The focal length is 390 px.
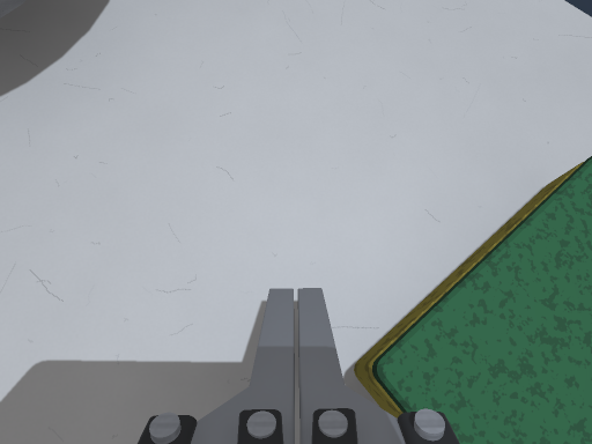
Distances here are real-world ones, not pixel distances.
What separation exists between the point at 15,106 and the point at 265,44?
8.8 cm

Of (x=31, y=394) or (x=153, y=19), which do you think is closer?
(x=31, y=394)

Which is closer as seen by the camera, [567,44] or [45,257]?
[45,257]

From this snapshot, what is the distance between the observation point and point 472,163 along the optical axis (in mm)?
137

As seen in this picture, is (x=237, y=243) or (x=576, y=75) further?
(x=576, y=75)

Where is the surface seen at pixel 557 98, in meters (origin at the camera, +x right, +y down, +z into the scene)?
(0.101, -0.048, 0.152)

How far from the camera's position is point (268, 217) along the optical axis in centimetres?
12.3

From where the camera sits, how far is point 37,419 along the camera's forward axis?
0.10 metres

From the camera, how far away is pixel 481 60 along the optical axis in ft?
0.51

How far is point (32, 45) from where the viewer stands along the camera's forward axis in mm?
138

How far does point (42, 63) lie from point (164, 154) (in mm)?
56

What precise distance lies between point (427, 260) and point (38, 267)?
115 millimetres

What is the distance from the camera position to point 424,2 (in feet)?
0.54

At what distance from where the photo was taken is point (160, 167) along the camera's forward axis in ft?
0.41

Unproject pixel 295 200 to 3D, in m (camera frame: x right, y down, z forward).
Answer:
(0.000, -0.007, 0.126)

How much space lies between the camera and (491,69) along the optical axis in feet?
0.50

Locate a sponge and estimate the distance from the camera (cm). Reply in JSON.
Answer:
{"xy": [504, 331], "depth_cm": 9.2}

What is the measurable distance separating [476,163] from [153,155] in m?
0.11
